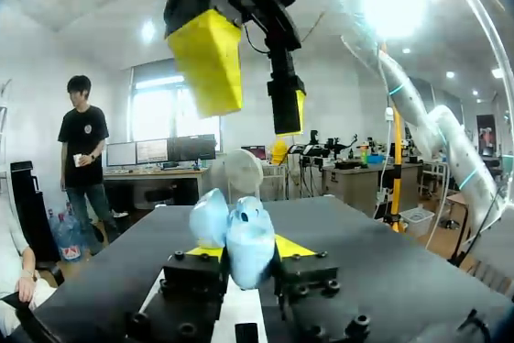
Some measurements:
Can you estimate how wide the case actually is (mm)? Return JSON. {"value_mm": 26}
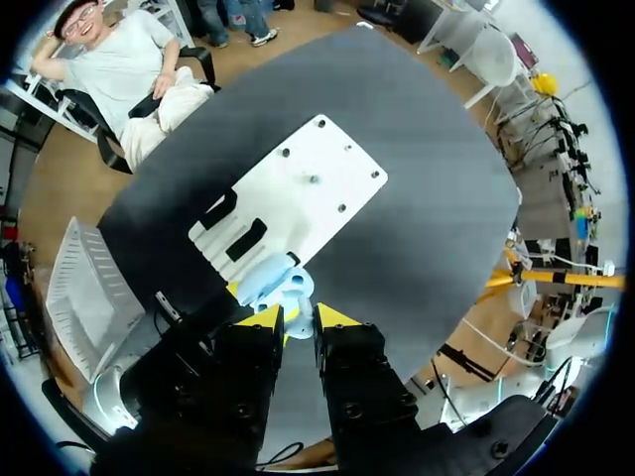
Can you estimate how wide the white board actually is (mm)? Return JSON. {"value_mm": 159}
